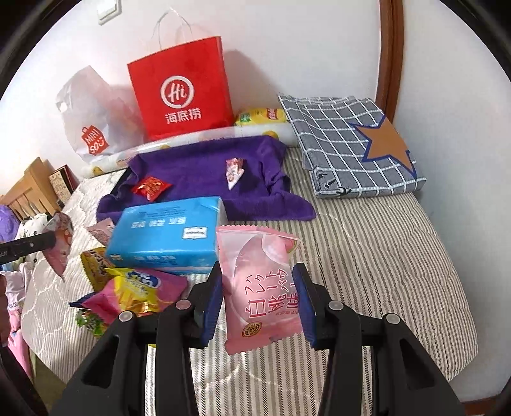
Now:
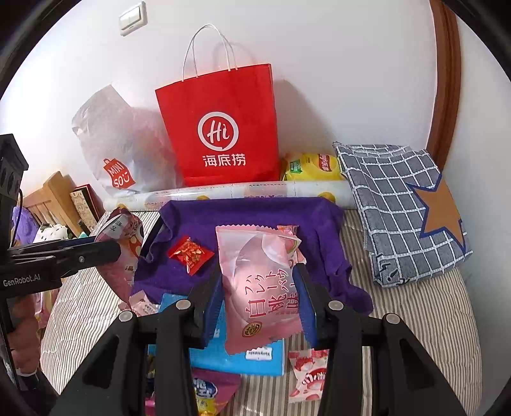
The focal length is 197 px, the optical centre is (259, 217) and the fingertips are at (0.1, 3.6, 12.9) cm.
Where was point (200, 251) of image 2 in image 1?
[160, 183]
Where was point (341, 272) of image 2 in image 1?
[277, 178]
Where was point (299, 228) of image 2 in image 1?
[245, 161]
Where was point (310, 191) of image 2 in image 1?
[256, 131]
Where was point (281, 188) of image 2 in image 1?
[229, 131]
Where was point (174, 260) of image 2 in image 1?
[139, 195]
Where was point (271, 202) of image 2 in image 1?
[221, 143]
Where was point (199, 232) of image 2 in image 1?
[162, 174]
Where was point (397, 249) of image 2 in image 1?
[334, 165]
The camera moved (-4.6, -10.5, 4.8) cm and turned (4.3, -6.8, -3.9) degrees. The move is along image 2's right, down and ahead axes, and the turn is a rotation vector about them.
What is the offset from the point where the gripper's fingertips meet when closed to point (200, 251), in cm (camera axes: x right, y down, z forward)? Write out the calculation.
Same point in image 1: (160, 183)
Lens distortion: too large to triangulate
Depth by eye ≈ 31.1 cm
Right of the camera ≈ -9.7 cm
Down from the camera ≈ 5.6 cm
From the fingertips = (right, down, depth) − fingertips = (-9.7, 5.6, 31.1) − (0.1, 3.6, 12.9) = (-9.8, 2.0, 18.2) cm
Between the fingers? no
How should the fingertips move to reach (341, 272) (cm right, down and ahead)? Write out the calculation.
Same point in image 1: (277, 178)
Lens distortion: too large to triangulate
Depth by eye ≈ 24.0 cm
Right of the camera ≈ 11.0 cm
Down from the camera ≈ 7.3 cm
From the fingertips = (right, down, depth) − fingertips = (11.0, 7.3, 24.0) − (0.1, 3.6, 12.9) = (10.9, 3.7, 11.1) cm
Between the fingers? no
